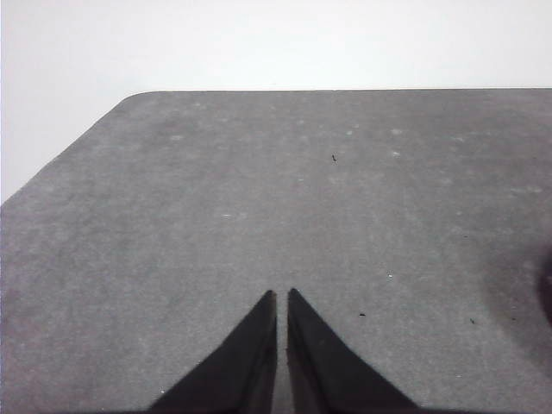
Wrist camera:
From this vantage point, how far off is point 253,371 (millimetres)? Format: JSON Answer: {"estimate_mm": 79}
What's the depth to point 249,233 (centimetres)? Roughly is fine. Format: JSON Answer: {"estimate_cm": 35}
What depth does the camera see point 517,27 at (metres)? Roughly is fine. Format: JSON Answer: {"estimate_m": 0.65}
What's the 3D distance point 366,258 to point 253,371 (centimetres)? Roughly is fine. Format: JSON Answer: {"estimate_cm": 25}
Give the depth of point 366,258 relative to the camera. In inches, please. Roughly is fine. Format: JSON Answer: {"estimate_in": 13}
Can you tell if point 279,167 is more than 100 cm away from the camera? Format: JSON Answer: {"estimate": false}
